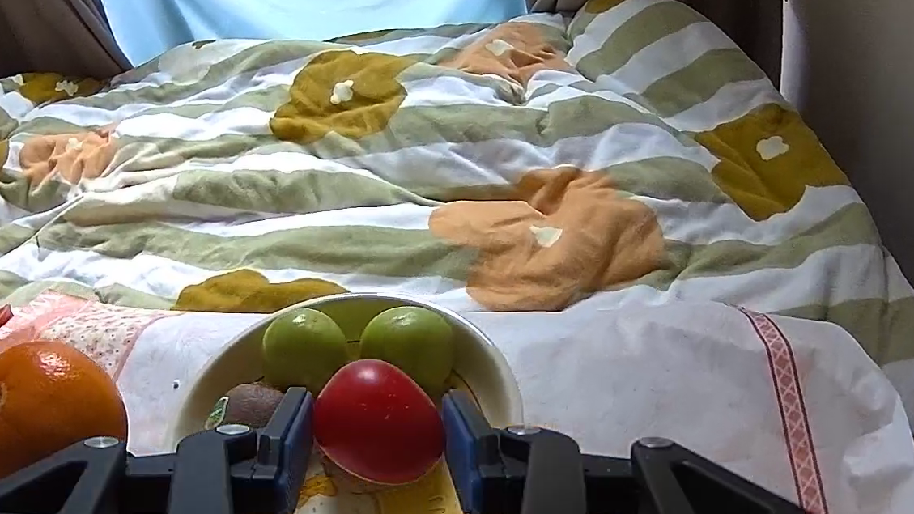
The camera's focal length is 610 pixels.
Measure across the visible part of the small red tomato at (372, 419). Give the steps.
Real size ≈ 3.1 cm
Opposite edges: (331, 378), (424, 472)
Size in pixels = √((424 - 331)² + (472 - 378)²) = 132 px
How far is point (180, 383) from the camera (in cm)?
40.7
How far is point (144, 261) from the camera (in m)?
0.858
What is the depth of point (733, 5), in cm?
108.4
